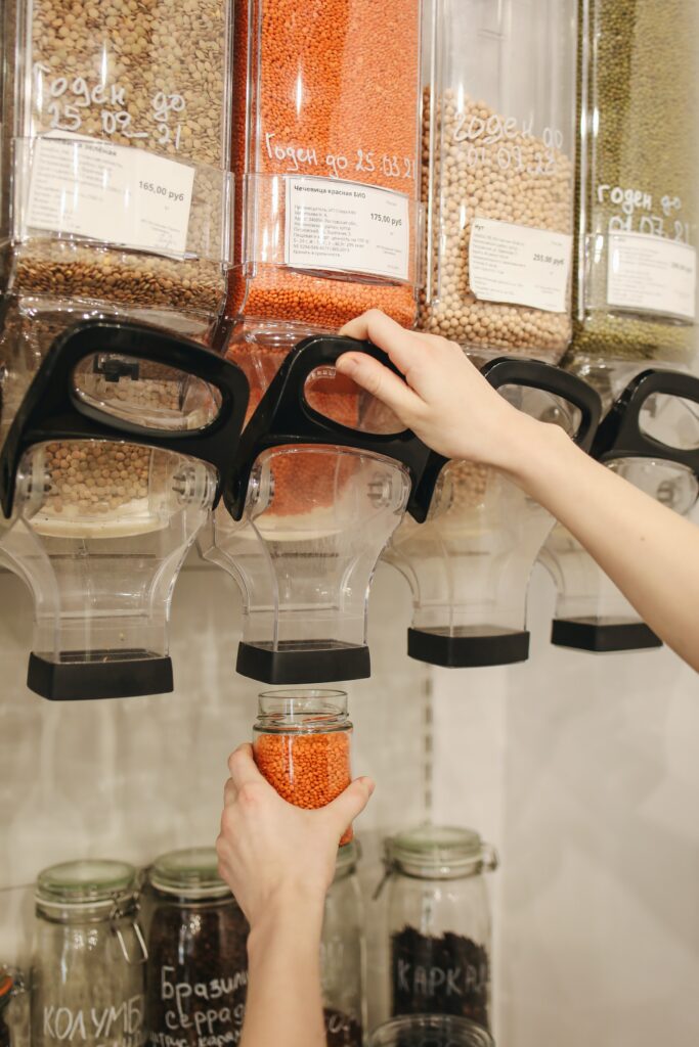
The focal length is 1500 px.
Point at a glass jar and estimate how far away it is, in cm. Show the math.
Position in the image: (439, 923)
Endpoints: (433, 825), (443, 1013)
Size in pixels = sqrt((443 - 433)**2 + (1013 - 825)**2) = 188 px
True size ~ 18.0 cm
Depth = focal length * true size / size in pixels = 1500 * 18.0 / 188 = 143.6 cm
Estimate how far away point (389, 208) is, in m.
1.10
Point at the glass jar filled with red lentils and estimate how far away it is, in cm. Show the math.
Position in the image: (305, 744)
Endpoints: (289, 690), (341, 845)
Size in pixels = sqrt((341 - 289)**2 + (845 - 690)**2) = 163 px
True size ~ 12.7 cm
Depth = focal length * true size / size in pixels = 1500 * 12.7 / 163 = 116.9 cm
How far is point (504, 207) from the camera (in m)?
1.16
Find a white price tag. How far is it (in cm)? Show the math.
Position in the image: (110, 194)
Endpoints: (32, 174), (188, 214)
Size in pixels = sqrt((188 - 32)**2 + (214 - 174)**2) = 161 px
True size ~ 10.7 cm
Depth = focal length * true size / size in pixels = 1500 * 10.7 / 161 = 99.7 cm
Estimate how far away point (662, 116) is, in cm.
122.4
